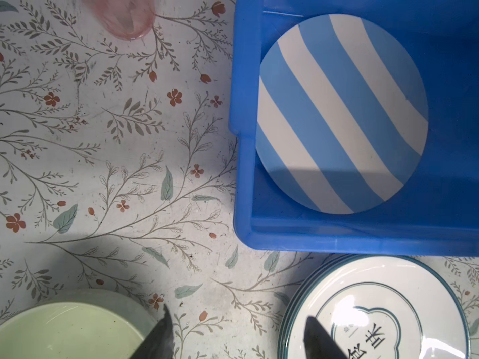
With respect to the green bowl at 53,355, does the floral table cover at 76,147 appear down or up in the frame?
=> up
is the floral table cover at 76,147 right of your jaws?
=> no
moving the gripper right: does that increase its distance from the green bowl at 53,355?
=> yes
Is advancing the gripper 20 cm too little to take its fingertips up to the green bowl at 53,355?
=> no
